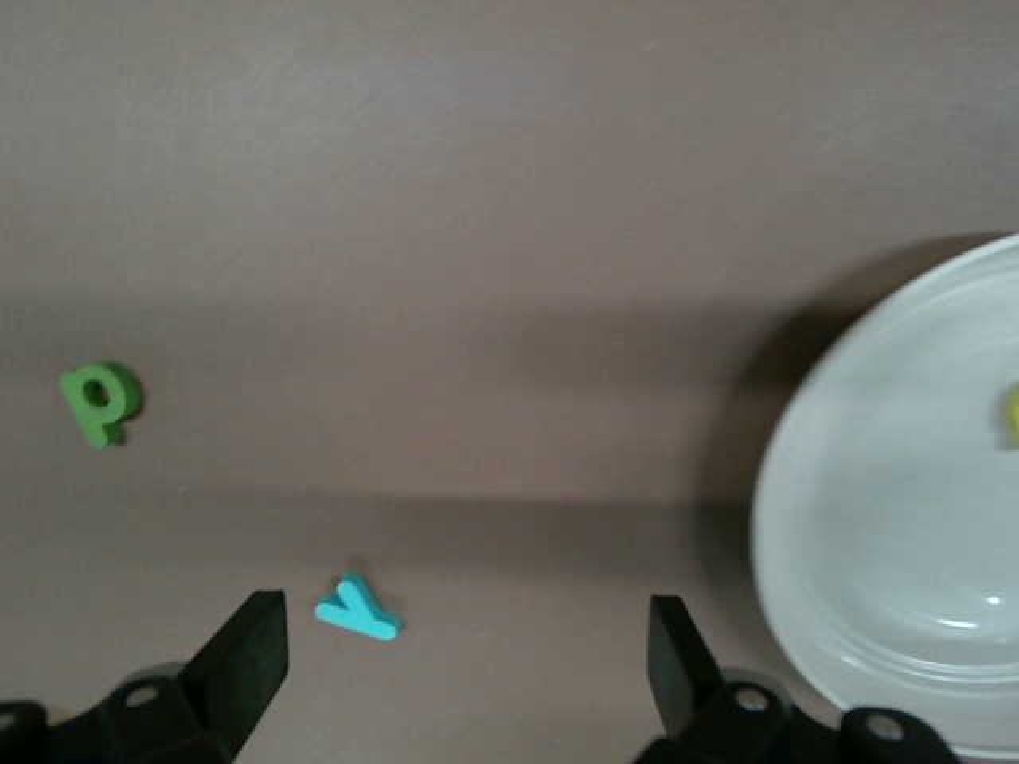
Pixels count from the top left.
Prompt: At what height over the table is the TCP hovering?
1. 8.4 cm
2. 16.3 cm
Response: 1

